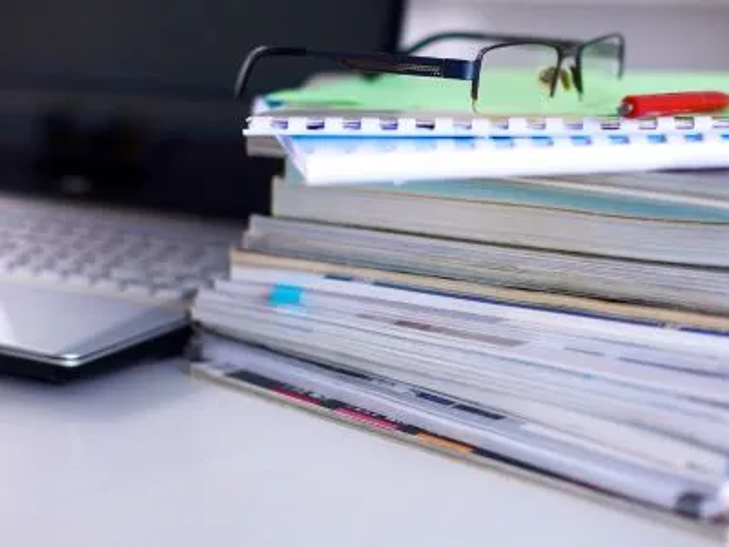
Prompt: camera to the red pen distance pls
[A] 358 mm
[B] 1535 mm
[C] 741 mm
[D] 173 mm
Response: [C] 741 mm

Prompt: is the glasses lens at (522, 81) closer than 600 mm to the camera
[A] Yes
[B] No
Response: [B] No

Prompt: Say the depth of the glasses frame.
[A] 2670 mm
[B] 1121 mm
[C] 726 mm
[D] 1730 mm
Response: [C] 726 mm

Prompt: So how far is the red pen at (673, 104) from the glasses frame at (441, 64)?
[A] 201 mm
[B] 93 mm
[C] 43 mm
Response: [B] 93 mm

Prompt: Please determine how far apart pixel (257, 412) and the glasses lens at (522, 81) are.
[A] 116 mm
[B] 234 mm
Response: [B] 234 mm

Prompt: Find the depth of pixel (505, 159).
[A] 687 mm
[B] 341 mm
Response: [A] 687 mm

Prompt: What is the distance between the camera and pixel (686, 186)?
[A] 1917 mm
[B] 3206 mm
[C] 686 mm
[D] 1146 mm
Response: [C] 686 mm

